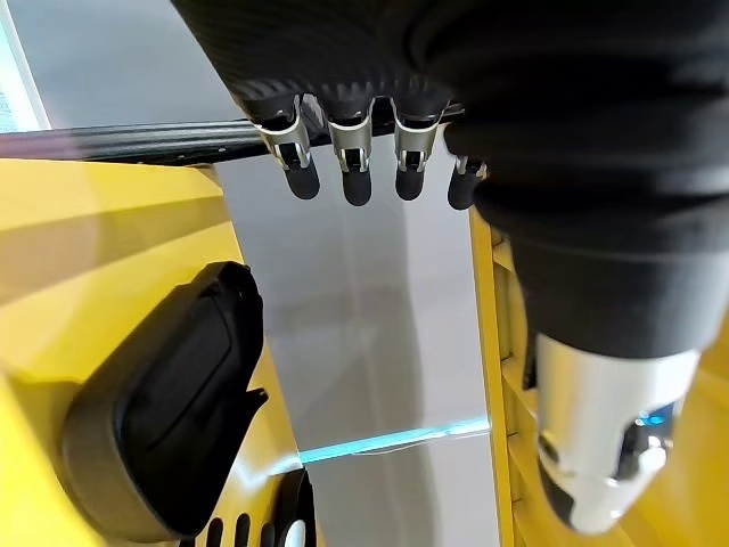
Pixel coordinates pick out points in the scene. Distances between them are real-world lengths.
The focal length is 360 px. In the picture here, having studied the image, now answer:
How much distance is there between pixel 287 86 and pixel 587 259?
2.52 inches

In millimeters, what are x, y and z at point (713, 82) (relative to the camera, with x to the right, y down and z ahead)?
(38, -23, 39)

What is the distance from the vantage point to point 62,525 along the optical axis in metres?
0.09

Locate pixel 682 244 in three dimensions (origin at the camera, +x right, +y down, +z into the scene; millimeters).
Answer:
(36, -6, 41)

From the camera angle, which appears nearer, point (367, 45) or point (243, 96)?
point (367, 45)

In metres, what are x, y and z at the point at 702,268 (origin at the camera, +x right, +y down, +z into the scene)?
(0.039, -0.003, 0.042)

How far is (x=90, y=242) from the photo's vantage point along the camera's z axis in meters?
0.13

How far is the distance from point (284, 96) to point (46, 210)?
9.5 centimetres

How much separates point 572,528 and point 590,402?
0.04m

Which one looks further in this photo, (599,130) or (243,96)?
(243,96)

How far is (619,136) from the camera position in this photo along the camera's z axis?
0.04 meters

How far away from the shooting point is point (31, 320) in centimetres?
9.5

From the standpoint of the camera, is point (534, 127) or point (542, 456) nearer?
point (534, 127)

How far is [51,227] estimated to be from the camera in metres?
0.11

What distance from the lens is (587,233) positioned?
44 mm

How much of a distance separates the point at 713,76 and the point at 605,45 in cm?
1.3

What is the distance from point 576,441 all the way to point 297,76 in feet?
0.27

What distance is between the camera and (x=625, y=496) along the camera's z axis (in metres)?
0.07

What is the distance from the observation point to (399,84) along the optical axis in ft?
0.21

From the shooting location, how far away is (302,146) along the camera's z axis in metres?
0.15
